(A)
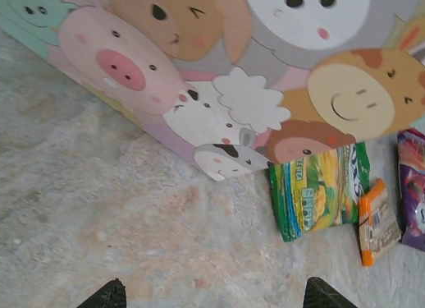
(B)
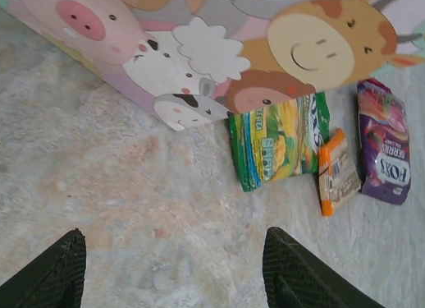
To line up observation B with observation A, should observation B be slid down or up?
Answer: down
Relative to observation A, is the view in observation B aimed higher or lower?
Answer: lower
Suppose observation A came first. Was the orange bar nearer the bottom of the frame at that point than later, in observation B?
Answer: yes
